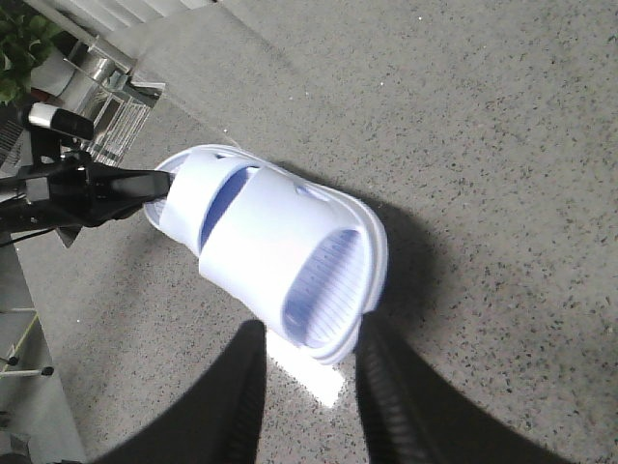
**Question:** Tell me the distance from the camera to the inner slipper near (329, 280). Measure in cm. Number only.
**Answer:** 29.2

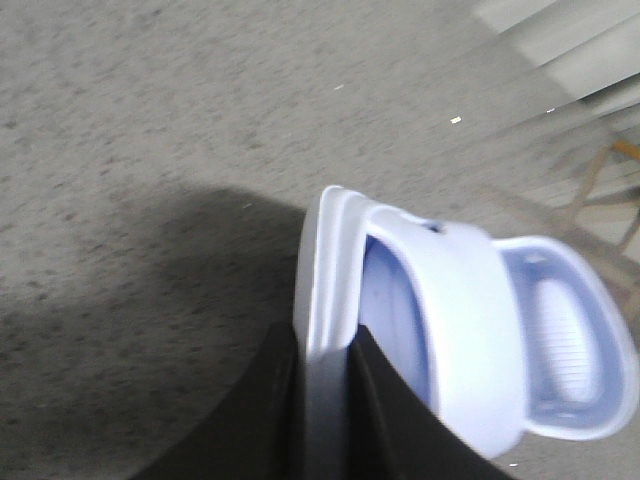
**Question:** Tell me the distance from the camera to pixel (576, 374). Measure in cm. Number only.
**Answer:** 28.6

